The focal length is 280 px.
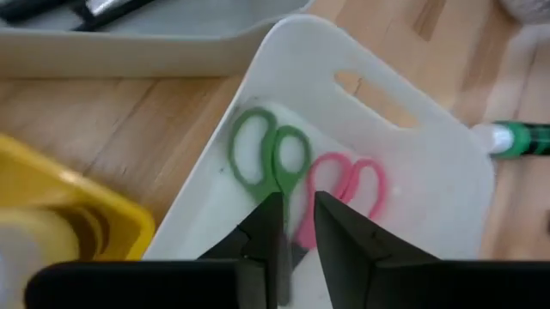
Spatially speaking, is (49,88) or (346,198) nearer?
(49,88)

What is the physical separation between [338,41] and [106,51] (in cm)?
10.7

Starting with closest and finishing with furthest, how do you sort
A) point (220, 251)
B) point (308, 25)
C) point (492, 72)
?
point (220, 251)
point (308, 25)
point (492, 72)

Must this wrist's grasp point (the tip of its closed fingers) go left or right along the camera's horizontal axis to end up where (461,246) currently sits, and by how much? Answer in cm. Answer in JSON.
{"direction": "right", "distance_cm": 8.3}

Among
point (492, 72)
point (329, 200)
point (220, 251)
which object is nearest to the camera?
point (220, 251)

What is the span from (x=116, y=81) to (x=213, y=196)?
90 mm

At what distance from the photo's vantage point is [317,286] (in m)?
0.187

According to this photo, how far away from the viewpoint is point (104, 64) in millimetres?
142

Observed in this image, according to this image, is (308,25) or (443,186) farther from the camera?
(443,186)

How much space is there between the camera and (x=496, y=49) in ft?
0.977

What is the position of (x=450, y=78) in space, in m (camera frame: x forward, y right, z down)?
(0.266, 0.168, -0.076)

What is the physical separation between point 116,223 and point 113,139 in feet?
0.206

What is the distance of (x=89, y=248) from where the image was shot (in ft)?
0.364

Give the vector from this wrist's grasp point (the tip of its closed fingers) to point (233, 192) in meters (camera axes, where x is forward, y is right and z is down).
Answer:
(0.066, -0.037, 0.003)

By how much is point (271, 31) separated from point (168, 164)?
10.1cm

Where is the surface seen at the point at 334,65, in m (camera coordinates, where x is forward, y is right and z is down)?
(0.141, 0.029, -0.047)

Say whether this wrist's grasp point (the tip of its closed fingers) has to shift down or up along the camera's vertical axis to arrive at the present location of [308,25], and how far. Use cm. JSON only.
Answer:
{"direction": "up", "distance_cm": 7.7}

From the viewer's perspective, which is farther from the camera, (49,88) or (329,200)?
(49,88)

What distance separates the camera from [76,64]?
13.8 cm

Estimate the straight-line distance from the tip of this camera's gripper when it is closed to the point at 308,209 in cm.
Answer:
8.2

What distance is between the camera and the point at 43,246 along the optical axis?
0.080 m

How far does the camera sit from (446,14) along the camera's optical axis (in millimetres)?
278

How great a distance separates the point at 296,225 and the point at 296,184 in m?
0.027

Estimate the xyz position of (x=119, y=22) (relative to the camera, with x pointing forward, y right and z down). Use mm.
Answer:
(167, -95, -82)

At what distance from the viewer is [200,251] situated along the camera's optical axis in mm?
165

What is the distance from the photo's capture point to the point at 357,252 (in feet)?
0.212

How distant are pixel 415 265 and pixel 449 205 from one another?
13.6 centimetres
